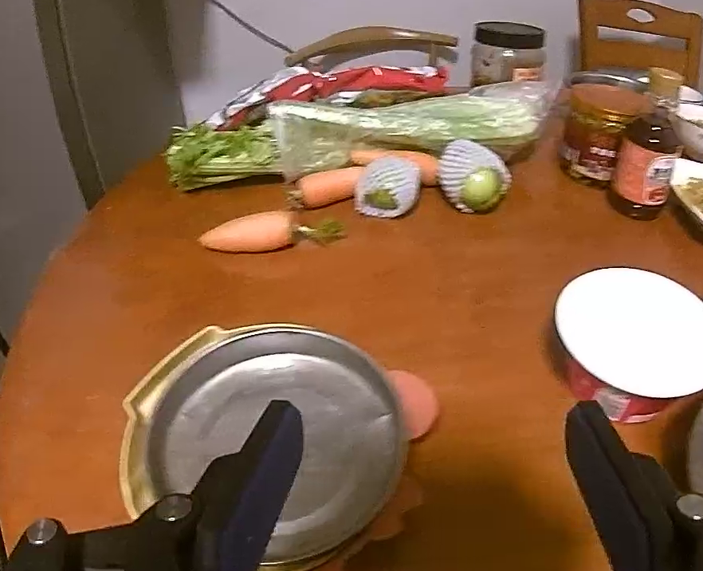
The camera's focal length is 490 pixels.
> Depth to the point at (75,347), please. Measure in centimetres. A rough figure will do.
~36 centimetres.
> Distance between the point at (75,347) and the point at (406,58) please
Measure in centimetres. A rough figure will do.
~126 centimetres.
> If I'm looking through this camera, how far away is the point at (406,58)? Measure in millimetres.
~1320 millimetres.
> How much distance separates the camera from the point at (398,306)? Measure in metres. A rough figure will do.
~0.36 metres.
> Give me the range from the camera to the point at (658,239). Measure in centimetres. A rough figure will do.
~40 centimetres.
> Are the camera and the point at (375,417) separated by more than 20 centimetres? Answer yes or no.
Yes.
